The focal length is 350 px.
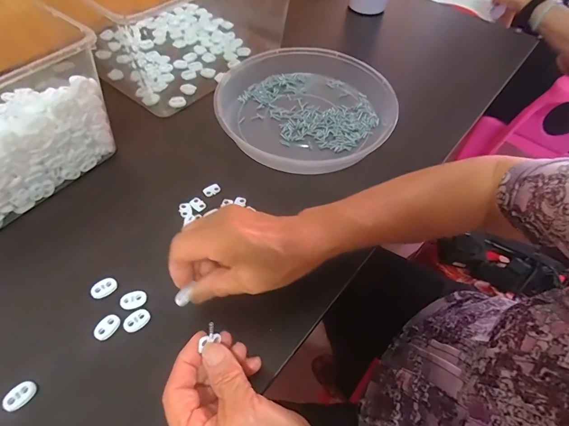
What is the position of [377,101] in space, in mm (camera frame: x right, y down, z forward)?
(135, -162, 500)

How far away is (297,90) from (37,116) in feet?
1.095

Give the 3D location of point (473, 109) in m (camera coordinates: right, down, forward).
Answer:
(0.461, -0.254, 0.846)

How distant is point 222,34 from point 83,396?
56.3 centimetres

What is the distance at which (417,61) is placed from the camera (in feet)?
2.610

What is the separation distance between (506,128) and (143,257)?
3.361ft

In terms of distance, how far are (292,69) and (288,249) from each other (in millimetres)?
377

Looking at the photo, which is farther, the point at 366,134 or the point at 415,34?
the point at 415,34

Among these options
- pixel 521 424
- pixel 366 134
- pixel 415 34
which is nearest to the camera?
pixel 521 424

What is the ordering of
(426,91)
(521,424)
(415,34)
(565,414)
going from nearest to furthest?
(565,414)
(521,424)
(415,34)
(426,91)

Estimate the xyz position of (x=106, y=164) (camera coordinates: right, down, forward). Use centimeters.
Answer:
(-22.2, -6.1, 43.1)

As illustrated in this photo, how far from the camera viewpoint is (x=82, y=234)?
0.397 m

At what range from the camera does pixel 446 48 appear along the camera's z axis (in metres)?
0.743

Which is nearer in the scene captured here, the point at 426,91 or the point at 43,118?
the point at 43,118

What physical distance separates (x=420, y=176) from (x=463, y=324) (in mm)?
174

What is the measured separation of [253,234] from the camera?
250 millimetres

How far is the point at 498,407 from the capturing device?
0.799 feet

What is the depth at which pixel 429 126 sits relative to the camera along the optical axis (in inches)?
36.48

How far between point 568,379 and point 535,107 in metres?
0.878

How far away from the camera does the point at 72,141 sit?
375mm

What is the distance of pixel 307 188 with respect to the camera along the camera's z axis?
1.410 feet

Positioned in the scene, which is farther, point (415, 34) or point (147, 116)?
point (415, 34)

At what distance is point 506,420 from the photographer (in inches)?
9.28
